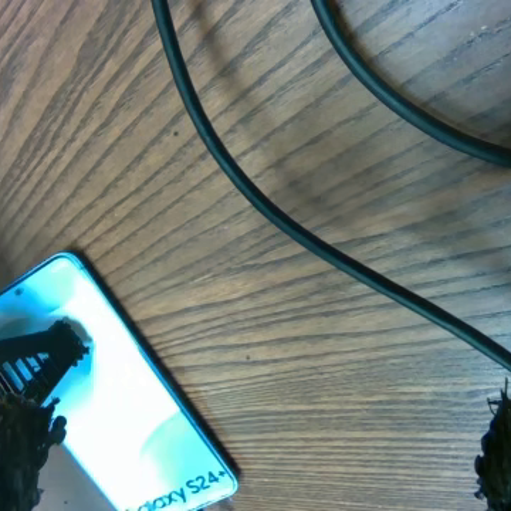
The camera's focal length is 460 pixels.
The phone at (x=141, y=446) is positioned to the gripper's left.
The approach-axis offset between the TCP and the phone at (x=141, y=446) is 12.0 centimeters.
